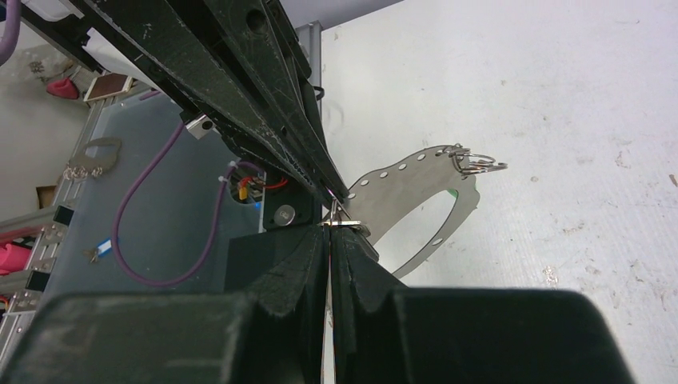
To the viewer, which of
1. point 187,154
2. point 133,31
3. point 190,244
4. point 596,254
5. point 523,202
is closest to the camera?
point 133,31

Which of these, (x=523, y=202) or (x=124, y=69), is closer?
(x=523, y=202)

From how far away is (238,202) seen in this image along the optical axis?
49.5 cm

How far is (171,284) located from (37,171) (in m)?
2.169

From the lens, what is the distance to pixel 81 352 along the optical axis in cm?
3.0

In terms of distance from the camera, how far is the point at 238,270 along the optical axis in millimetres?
441

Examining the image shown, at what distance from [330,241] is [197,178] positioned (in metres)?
0.475

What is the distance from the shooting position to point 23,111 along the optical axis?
1993 millimetres

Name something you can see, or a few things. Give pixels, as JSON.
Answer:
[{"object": "keyring", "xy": [335, 210]}]

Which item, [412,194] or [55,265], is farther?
[55,265]

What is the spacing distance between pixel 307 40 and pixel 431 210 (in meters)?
0.391

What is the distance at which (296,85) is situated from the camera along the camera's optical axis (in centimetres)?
15.2

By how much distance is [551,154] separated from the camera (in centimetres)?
36.0

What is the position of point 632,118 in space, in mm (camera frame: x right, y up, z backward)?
(299, 74, -347)

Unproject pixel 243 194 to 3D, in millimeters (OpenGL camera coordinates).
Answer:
(-129, -5, -482)

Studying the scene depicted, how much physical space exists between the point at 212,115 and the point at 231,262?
0.315 m

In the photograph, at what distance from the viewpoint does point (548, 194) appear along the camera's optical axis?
0.344m

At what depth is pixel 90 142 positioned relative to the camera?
2.409ft
